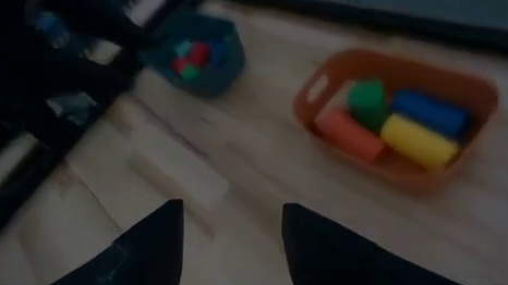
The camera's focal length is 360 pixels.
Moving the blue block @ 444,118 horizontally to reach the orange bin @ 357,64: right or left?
Left
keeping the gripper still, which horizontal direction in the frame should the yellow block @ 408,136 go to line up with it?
Left
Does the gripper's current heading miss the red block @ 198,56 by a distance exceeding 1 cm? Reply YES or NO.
YES
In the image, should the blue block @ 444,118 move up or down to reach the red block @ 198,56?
Up
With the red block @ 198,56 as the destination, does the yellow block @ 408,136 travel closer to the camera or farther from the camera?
Farther
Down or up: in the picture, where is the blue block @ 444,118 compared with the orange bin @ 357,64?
Down
